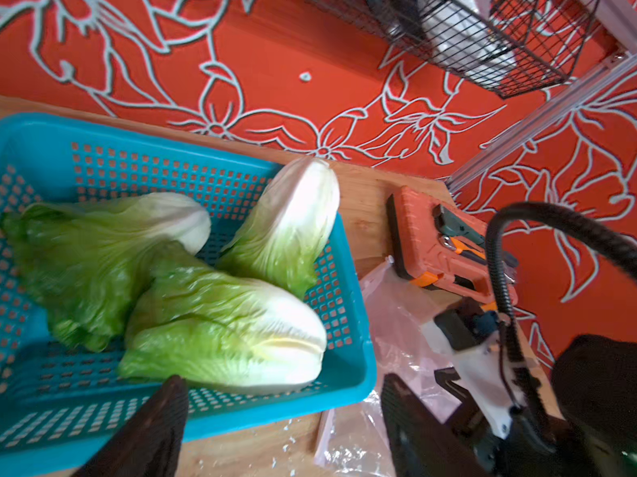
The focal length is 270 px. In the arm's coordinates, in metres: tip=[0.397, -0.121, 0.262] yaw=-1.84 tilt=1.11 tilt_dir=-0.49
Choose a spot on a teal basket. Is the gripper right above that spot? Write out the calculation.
Teal basket: at (17, 125)
Spot straight below the gripper: (205, 409)
Gap right in the image ≈ -0.193 m
Gap up in the image ≈ 0.189 m
Image right, in the arm's axes = (cos(yaw), sin(yaw)) = (cos(-1.84), sin(-1.84)) = (-0.266, -0.964)
Image up, in the arm's axes = (-sin(yaw), cos(yaw)) = (0.964, -0.266)
Move = gap right · image right + gap up · image up = -0.193 · (-0.266, -0.964) + 0.189 · (0.964, -0.266) = (0.234, 0.136) m
Target = tip + move = (0.397, -0.121) + (0.234, 0.136) = (0.631, 0.015) m
Length of the move = √(0.234² + 0.136²) = 0.271 m
Lined up (within 0.02 m)? 0.271 ≥ 0.02, so no
